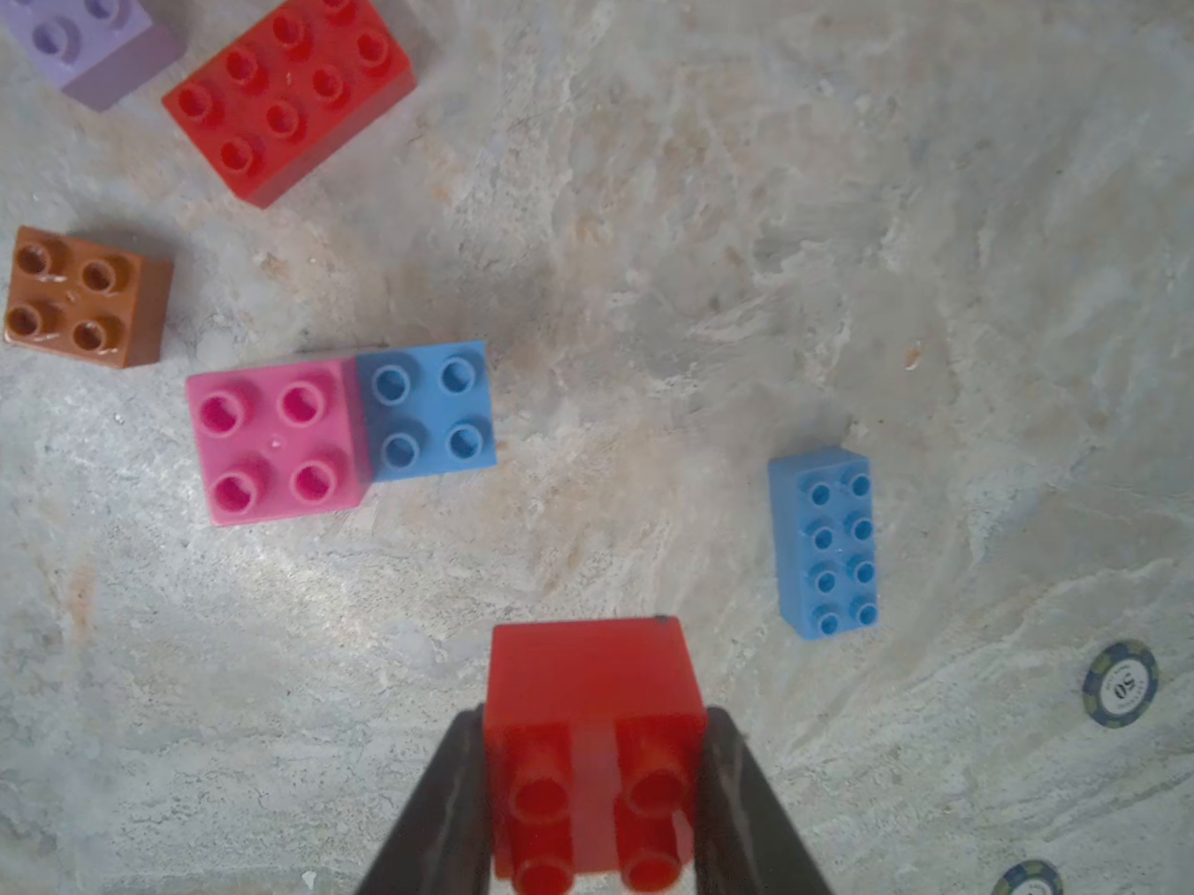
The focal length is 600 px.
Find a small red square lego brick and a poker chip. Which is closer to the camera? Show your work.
Small red square lego brick: at (591, 679), depth ≈ 8.7 cm
Poker chip: at (1121, 682), depth ≈ 28.3 cm
Compare the depths: 8.7 < 28.3
Answer: small red square lego brick
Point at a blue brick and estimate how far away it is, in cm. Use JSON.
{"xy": [429, 413], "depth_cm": 15.6}
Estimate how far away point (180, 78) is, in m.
0.185
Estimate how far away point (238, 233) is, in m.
0.193
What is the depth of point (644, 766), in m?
0.079
